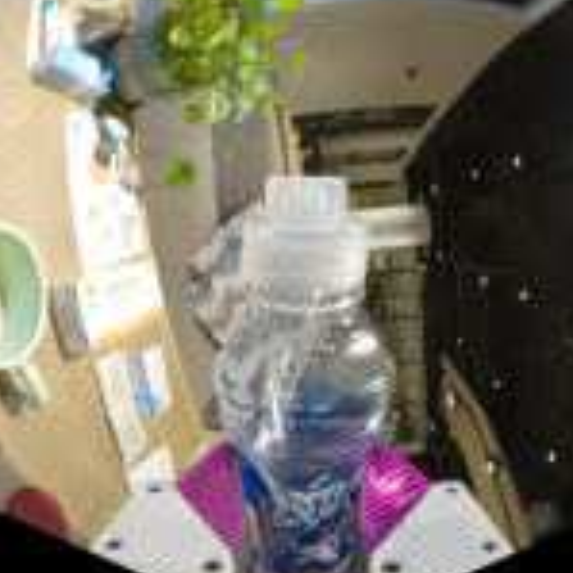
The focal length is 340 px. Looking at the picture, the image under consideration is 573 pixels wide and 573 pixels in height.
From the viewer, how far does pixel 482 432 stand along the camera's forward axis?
368.0cm

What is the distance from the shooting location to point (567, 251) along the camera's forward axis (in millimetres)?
2049

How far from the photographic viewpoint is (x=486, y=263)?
12.147ft

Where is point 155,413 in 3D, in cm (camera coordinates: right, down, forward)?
(-19.0, 17.8, 43.1)

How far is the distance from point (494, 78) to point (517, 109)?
0.350 meters

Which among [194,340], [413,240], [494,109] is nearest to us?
[194,340]

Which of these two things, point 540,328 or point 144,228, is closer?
point 144,228

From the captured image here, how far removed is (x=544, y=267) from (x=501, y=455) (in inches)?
92.44

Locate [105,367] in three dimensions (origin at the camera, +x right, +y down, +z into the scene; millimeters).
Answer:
(-227, 97, 367)

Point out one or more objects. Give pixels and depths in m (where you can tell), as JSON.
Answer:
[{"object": "leafy green plant", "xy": [221, 40], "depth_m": 0.319}, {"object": "clear plastic water bottle", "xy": [298, 398]}]

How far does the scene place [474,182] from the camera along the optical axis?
3671 mm

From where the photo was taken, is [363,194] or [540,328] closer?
[540,328]

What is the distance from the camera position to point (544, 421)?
2361 millimetres

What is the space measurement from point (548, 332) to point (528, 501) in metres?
1.864

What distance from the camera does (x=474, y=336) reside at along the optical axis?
4239 mm

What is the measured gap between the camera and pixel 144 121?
84.9cm

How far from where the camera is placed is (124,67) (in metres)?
0.336

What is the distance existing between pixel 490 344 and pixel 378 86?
3354 mm
